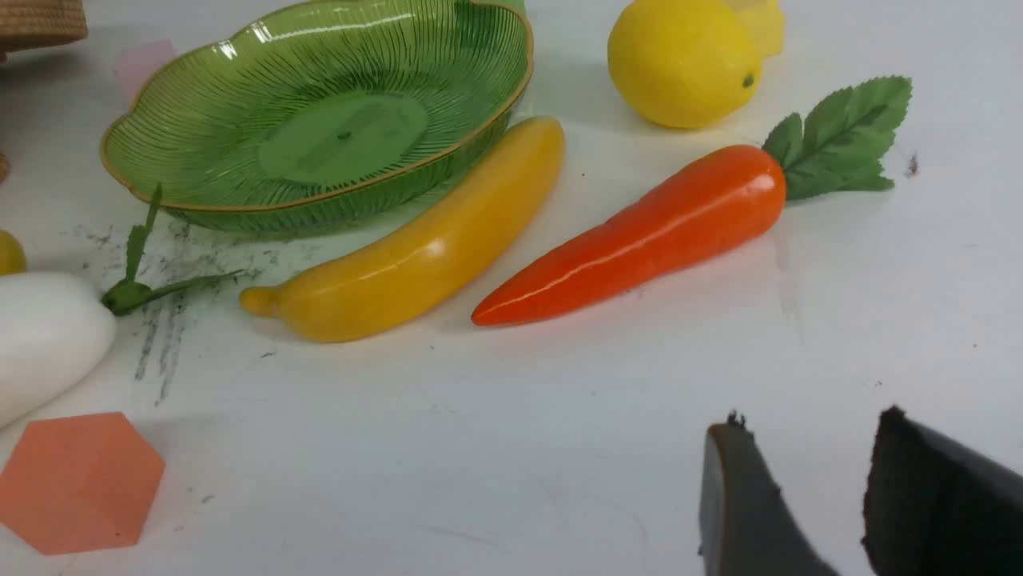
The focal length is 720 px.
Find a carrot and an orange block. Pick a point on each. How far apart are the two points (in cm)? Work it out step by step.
Carrot: pixel (715, 205), depth: about 30.2 cm
Orange block: pixel (83, 473), depth: about 23.9 cm
Gap across the image: about 24.4 cm
Depth gap = 30.2 - 23.9 = 6.3 cm
Distance = sqrt(gap across the image^2 + depth gap^2) = sqrt(24.4^2 + 6.3^2) = 25.2 cm
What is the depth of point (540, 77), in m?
0.465
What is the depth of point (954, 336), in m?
0.271
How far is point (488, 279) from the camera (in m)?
0.335
